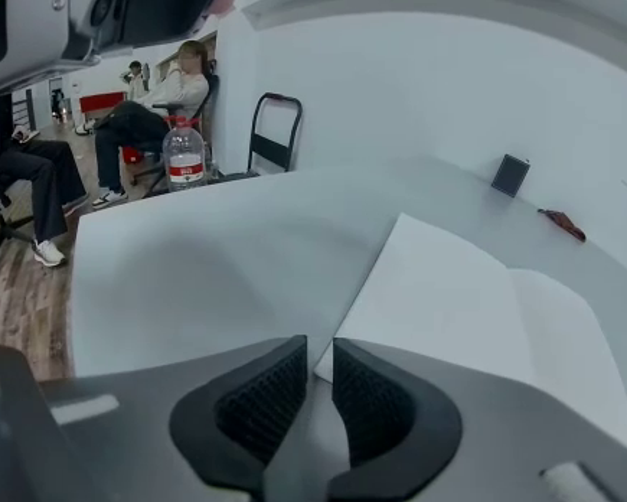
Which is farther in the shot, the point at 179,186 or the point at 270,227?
the point at 179,186

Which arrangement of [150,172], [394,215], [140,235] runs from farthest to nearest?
[150,172], [394,215], [140,235]

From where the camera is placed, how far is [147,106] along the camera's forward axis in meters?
1.240

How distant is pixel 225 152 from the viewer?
4.759 ft

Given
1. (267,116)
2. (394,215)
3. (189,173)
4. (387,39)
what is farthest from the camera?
(267,116)

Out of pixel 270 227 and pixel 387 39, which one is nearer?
pixel 270 227

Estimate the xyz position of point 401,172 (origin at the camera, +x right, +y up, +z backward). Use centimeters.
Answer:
(17.0, 15.1, -38.5)

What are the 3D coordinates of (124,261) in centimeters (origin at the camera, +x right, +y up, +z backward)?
(-14.9, -1.1, -14.3)

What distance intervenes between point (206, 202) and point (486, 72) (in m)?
0.785

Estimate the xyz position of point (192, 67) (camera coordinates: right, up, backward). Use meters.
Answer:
(-0.895, 1.308, -1.158)

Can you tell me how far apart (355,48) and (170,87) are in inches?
55.59

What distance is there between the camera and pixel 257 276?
0.154m

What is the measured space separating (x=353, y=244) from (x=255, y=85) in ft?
4.796

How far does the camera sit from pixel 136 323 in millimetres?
115

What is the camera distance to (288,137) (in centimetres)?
108.6

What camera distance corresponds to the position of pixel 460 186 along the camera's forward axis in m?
0.394

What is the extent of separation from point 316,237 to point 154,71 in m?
2.659

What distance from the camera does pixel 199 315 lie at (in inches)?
5.02

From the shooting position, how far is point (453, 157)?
0.587 metres

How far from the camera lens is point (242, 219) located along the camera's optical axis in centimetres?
19.8

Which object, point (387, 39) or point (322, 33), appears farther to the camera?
point (322, 33)

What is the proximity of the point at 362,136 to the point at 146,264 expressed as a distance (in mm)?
867

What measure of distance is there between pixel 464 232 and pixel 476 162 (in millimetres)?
497
